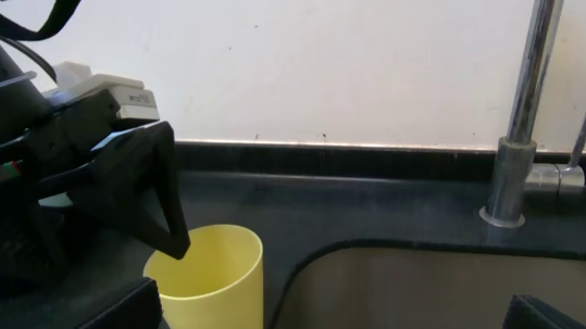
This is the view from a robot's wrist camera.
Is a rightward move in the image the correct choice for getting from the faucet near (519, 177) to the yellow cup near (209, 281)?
no
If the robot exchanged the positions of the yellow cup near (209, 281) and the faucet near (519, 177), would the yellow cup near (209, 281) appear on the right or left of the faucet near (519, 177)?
right
